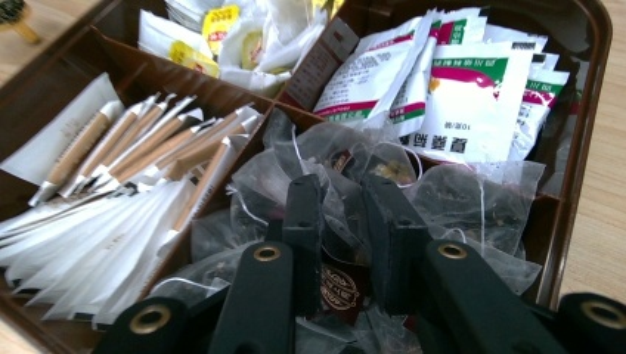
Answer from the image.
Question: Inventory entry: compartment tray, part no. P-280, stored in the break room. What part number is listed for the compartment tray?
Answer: P-280

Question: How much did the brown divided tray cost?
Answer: Can't tell from the photo.

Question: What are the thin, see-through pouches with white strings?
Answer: They look like mesh tea bags.

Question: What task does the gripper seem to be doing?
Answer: Picking up a tea bag.

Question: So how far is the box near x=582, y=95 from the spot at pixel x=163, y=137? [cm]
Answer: 20.7

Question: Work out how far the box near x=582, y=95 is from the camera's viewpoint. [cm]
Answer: 14.9

